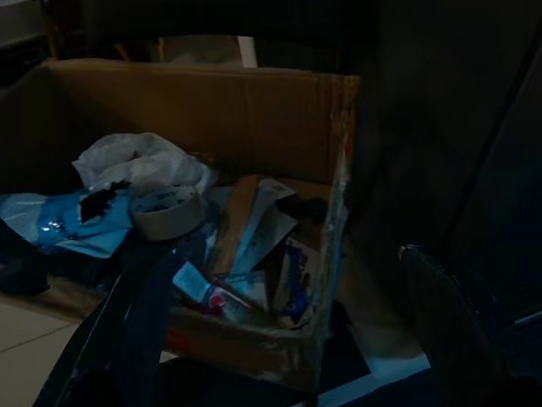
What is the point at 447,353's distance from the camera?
0.083m

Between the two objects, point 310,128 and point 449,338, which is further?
point 310,128

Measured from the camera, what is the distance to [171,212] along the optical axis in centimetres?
41.4

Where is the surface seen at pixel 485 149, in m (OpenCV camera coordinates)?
(0.249, -0.062, 0.439)

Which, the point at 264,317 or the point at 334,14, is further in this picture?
the point at 334,14

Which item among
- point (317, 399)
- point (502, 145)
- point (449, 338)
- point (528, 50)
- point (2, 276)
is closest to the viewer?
point (449, 338)

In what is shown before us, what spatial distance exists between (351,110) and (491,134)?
16.0cm

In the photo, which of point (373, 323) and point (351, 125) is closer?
point (351, 125)

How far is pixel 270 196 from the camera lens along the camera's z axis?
0.517 metres

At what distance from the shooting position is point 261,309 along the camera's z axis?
42.7cm

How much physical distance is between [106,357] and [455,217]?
55.2 centimetres

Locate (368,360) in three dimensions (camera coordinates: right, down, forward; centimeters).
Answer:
(21.2, 34.4, 82.2)

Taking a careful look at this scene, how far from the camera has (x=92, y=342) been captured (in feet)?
0.223

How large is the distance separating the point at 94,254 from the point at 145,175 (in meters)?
0.131

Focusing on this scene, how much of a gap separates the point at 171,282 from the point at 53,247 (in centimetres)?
34.1

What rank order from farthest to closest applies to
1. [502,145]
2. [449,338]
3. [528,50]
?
[502,145]
[528,50]
[449,338]

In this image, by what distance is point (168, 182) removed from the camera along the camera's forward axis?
1.570 ft

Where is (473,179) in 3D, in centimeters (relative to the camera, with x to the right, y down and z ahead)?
(25.3, -3.0, 47.4)

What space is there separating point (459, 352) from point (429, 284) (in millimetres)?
17

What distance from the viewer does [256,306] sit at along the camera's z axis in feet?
1.394

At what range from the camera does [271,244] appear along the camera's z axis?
492 mm

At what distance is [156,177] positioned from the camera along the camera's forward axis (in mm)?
477

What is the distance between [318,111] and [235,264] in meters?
0.223
